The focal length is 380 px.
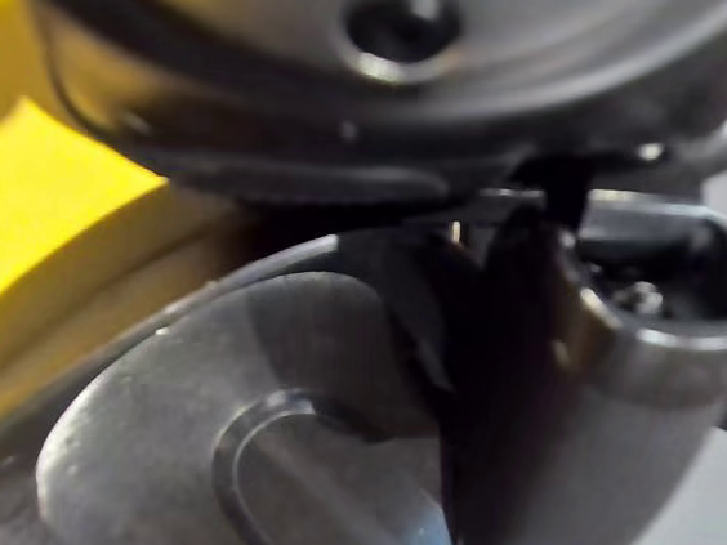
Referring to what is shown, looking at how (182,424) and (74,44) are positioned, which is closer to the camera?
(74,44)

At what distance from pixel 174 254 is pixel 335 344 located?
3.7cm

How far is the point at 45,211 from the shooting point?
77 millimetres

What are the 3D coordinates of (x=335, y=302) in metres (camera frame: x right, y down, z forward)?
(-0.006, 0.007, 0.083)

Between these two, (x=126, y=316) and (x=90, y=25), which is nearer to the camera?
(x=90, y=25)

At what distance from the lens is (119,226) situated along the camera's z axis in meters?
0.074

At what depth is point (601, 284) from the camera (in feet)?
0.148

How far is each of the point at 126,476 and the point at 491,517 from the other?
0.285 ft

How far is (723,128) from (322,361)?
7.9 cm

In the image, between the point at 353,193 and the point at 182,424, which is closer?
the point at 353,193

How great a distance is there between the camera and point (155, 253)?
7.7 centimetres

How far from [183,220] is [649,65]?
0.073 meters

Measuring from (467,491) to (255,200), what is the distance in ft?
0.196

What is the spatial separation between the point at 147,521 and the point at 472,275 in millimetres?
100

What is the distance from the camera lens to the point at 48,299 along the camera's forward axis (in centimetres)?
7.7

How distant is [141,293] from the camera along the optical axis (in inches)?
3.10

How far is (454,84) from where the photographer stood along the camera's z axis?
46 mm

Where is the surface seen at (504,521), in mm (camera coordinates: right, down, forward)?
(22, 38, 55)

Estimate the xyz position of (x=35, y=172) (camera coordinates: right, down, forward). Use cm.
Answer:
(-6.1, -1.8, 7.8)

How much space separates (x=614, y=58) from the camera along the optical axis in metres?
0.041

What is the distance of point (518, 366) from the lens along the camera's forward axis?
2.03 inches
